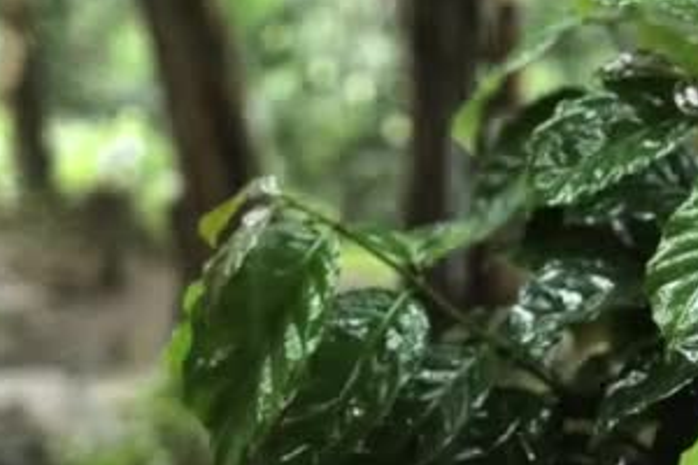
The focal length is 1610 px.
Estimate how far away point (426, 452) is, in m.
0.778
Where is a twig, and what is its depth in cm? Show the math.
Position in the image: (433, 296)
Endpoints: (280, 194), (568, 394)
Apparent size = √((568 − 280)² + (394 − 194)²) = 351 px
Physical size ≈ 17.4 cm
Distance from the camera = focal length × physical size / apparent size = 1610 × 17.4 / 351 = 79.8 cm
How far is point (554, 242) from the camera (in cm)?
82.0
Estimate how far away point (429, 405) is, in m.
0.779
